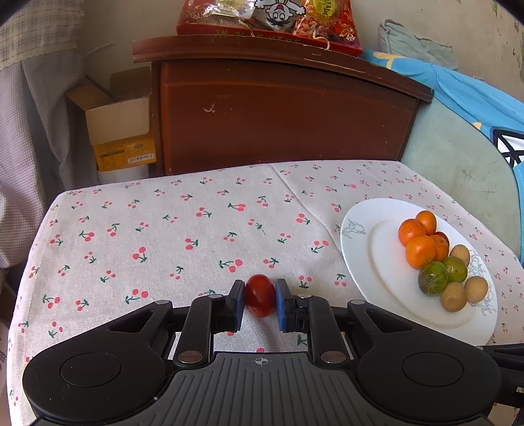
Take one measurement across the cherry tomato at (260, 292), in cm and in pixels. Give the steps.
True size: about 2.8 cm
Opposite edges: (260, 274), (260, 317)
Apparent size = 317 - 274 = 43 px
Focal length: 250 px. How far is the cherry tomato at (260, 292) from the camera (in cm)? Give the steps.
Distance = focal length * true size / apparent size = 250 * 2.8 / 43 = 16.3 cm
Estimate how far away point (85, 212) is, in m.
0.210
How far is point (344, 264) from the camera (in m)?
0.200
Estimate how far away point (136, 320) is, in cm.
8.0
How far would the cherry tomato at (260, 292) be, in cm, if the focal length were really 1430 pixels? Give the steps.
Distance = focal length * true size / apparent size = 1430 * 2.8 / 43 = 93.1 cm
